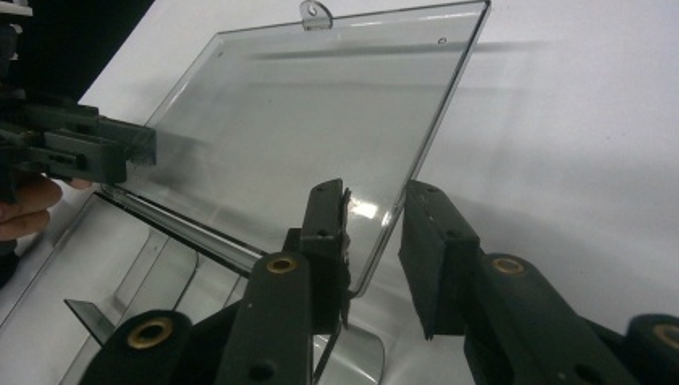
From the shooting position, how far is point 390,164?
0.530ft

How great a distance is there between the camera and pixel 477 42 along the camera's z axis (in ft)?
0.563

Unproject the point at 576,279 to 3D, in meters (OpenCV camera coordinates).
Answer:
(0.074, 0.027, 0.109)

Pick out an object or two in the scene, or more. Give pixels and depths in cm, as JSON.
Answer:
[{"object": "lid", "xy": [320, 120], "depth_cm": 20.1}]

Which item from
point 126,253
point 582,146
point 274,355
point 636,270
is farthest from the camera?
point 126,253

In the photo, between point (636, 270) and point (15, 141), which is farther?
point (15, 141)

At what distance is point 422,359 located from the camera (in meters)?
0.119

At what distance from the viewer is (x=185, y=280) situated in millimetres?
193

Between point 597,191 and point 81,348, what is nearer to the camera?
point 597,191

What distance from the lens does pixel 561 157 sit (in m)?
0.128

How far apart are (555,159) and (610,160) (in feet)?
0.053

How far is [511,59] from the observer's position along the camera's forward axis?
0.518ft

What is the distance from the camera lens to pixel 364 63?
0.204 metres

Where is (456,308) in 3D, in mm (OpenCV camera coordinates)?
(25, 24, 74)

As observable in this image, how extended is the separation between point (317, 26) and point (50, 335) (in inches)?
10.67

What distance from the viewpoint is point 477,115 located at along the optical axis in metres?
0.153

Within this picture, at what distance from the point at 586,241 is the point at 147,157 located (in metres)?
0.254

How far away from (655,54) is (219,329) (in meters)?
0.170
